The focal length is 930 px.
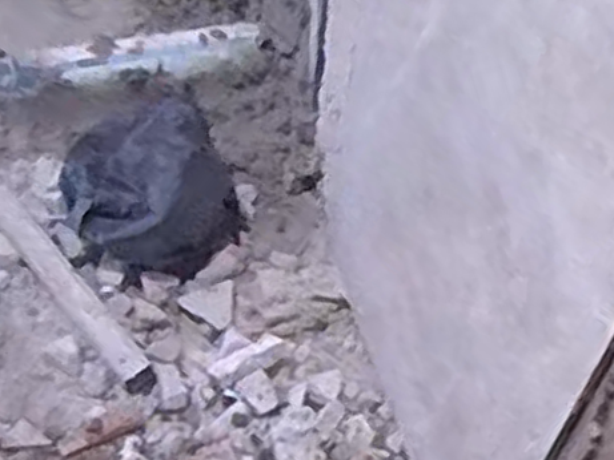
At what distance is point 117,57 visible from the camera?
54.34 inches

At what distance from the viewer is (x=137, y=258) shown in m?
1.131

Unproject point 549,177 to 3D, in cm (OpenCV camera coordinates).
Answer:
(15.4, -3.3, 60.0)

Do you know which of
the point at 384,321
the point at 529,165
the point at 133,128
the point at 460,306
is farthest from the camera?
the point at 133,128

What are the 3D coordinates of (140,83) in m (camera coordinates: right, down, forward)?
(-0.249, -0.219, 1.373)

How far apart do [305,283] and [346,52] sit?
0.293 metres

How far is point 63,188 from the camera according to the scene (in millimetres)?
1228

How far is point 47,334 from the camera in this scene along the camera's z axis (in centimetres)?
110.1

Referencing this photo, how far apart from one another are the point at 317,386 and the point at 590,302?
523 millimetres

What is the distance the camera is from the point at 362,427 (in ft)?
3.336

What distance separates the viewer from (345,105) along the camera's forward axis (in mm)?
1055

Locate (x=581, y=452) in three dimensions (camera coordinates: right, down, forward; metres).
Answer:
(0.184, 0.150, 0.630)

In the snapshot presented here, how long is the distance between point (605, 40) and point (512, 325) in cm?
24.0

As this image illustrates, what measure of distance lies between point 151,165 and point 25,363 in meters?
0.283

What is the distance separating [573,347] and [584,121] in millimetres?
152

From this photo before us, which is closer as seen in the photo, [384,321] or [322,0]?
[384,321]

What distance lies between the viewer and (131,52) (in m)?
1.358

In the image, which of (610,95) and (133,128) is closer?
(610,95)

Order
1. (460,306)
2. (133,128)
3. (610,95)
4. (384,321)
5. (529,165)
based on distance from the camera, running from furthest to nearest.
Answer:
(133,128)
(384,321)
(460,306)
(529,165)
(610,95)

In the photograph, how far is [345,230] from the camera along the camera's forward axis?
1.126 m

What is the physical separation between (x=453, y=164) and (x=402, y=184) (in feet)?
0.412

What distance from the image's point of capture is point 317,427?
100.9cm

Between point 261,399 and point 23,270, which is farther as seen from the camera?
point 23,270
